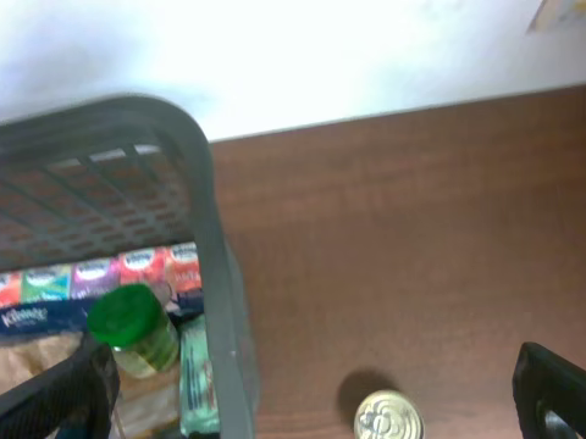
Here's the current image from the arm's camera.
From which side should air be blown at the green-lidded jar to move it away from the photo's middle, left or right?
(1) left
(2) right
2

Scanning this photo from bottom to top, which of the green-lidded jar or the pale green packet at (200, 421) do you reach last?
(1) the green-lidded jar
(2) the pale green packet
1

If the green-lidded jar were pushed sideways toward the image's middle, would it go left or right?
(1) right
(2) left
1

